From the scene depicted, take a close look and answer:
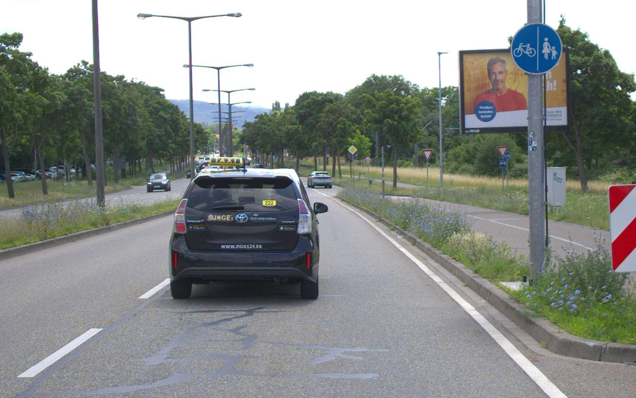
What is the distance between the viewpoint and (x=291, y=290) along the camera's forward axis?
45.6 feet

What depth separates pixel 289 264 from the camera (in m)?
13.6

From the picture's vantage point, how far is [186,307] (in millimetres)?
14108

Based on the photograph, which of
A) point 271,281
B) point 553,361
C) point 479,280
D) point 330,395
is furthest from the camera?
point 479,280

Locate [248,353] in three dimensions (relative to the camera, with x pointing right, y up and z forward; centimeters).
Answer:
(-59, -131, 1083)

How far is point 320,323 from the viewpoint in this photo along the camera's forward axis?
1300 centimetres

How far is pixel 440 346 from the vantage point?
11.3 m

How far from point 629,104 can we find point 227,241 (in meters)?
68.9

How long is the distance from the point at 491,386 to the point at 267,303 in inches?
234

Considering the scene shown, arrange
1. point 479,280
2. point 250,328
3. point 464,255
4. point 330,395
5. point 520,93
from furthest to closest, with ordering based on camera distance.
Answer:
point 520,93, point 464,255, point 479,280, point 250,328, point 330,395

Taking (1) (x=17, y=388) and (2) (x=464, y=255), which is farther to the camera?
(2) (x=464, y=255)

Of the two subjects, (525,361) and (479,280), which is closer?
(525,361)

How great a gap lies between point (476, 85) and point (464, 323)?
3039 cm

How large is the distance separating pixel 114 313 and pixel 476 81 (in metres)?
30.3

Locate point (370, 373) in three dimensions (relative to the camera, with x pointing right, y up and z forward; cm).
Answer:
(41, -134, 982)

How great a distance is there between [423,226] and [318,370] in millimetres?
18221

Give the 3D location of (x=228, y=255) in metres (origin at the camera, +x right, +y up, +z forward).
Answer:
(-0.96, -0.60, 13.59)

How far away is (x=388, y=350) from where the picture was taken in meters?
11.0

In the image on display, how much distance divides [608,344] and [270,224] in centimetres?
432

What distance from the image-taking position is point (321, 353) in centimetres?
1088

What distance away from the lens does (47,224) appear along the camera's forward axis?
2695cm

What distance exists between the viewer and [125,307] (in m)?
14.4

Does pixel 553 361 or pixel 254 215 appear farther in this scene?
pixel 254 215
